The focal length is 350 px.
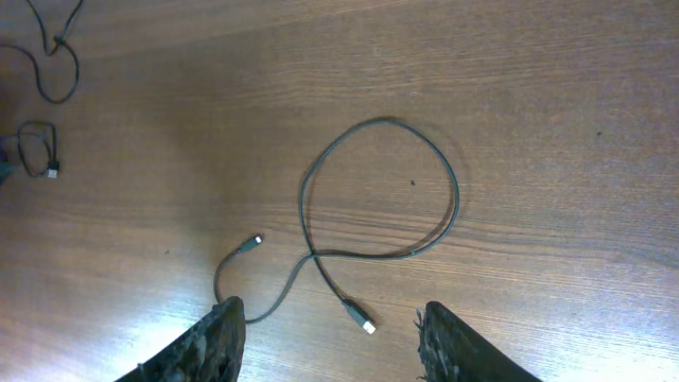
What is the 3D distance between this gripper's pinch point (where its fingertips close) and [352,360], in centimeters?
35.9

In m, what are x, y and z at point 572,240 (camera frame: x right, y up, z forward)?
(0.228, -0.048, 0.329)

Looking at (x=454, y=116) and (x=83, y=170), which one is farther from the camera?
(x=83, y=170)

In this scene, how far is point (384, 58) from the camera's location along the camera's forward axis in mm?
393

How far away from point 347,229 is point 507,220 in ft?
0.570

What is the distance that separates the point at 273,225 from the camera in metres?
0.448

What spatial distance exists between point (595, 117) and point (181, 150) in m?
0.503

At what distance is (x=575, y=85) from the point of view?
327 mm

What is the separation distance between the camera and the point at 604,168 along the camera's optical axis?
320mm

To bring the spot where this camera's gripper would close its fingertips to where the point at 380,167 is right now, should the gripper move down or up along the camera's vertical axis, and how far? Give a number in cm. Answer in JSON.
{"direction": "up", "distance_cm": 6.2}

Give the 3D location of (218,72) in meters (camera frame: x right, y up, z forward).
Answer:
(-0.165, 0.164, 0.477)

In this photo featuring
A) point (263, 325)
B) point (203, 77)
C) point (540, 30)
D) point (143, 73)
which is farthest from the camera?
point (143, 73)

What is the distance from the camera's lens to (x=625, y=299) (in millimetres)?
315

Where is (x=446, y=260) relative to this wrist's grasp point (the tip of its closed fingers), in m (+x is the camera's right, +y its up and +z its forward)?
(0.119, -0.041, 0.277)

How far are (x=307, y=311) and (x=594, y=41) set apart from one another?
420 mm

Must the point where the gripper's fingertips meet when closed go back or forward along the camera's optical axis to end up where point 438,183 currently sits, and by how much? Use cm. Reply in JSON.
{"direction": "forward", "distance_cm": 27.9}

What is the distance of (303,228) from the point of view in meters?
0.432

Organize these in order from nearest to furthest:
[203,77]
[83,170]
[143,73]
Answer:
[203,77], [143,73], [83,170]

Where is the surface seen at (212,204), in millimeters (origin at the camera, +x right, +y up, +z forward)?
(-174, -19, 483)

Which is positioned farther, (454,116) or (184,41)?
(184,41)

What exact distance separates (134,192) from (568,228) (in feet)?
1.907

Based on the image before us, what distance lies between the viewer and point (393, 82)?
1.280 ft

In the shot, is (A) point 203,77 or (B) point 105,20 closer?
(A) point 203,77

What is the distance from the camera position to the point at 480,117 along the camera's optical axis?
35.8 centimetres

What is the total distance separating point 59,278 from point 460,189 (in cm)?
68.7

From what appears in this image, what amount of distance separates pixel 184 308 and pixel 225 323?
0.492 metres

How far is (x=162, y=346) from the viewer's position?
1.708 feet
